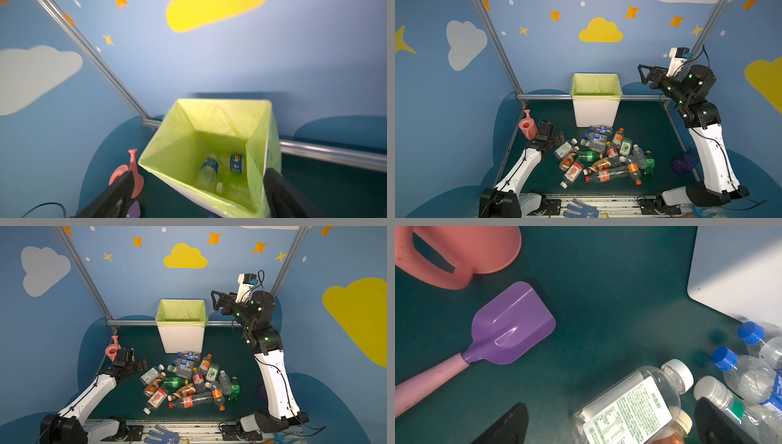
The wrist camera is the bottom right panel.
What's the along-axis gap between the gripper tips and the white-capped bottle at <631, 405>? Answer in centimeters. 6.0cm
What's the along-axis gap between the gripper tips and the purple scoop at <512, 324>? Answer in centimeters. 10.6cm
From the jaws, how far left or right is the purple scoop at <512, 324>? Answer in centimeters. left by 11.1cm
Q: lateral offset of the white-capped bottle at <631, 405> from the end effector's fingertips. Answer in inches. right by 1.0in
